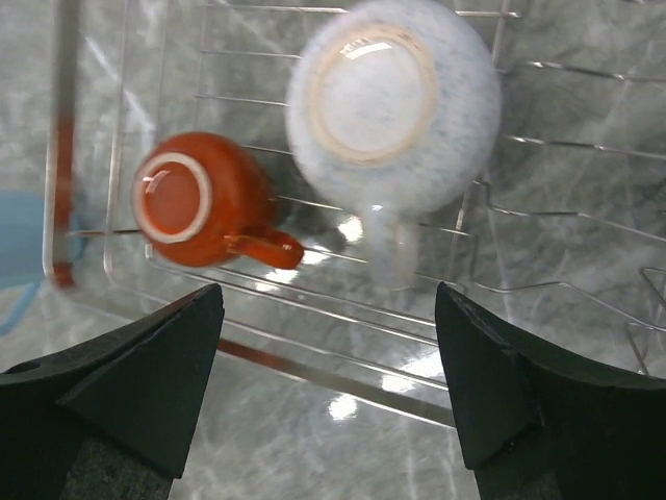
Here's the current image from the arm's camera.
A grasp on the orange-red mug near 193,198 requires a jaw opening of about 80 millimetres.
The camera sees the white mug near 392,104 at a depth of 155 millimetres.
Looking at the dish rack and the orange-red mug near 193,198, the one further back is the dish rack.
